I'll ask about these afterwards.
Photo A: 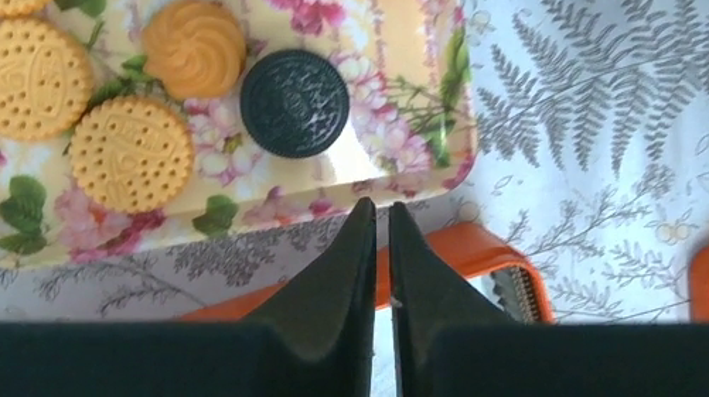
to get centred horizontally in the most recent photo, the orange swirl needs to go right.
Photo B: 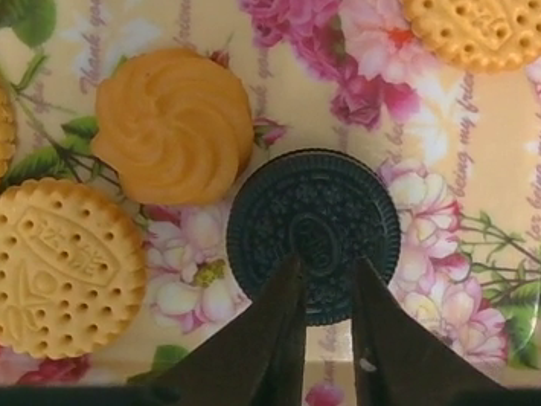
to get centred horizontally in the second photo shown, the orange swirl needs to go right.
